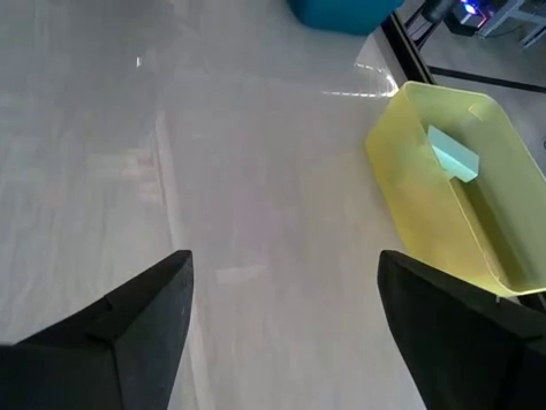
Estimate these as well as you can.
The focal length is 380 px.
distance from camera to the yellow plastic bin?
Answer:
Along the camera's viewing axis, the yellow plastic bin is 372 mm out.
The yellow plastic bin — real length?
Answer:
In real life, the yellow plastic bin is about 209 mm long.
